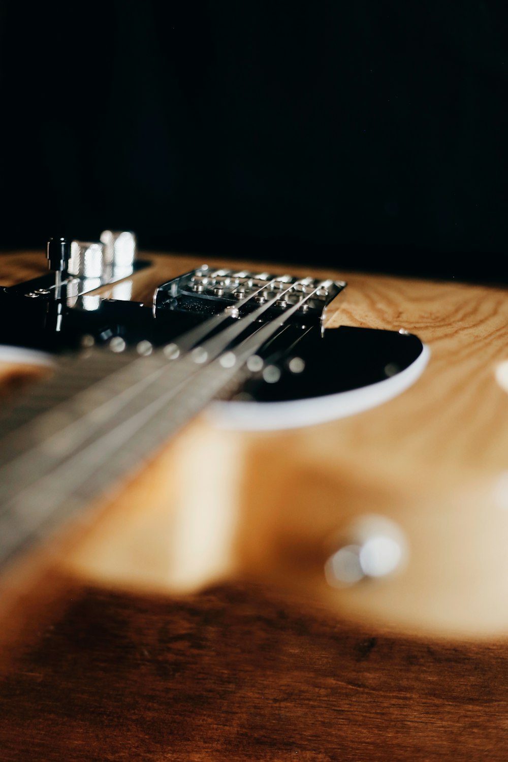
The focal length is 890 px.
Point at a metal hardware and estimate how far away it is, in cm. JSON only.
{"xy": [367, 551], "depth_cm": 19.3}
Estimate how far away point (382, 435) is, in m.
0.219
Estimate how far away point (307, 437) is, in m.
0.215
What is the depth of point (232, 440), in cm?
21.0
